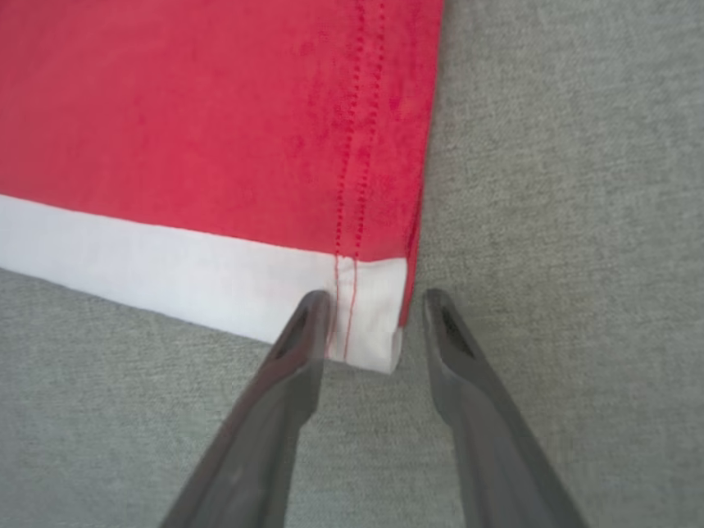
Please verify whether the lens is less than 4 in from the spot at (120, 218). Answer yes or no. No
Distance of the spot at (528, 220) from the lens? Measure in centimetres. 9.0 cm
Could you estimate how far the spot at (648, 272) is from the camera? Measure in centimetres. 8.2 cm
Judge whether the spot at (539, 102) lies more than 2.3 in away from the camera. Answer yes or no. Yes
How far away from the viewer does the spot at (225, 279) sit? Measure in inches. 4.5 in
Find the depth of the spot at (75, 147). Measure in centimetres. 12.7 cm
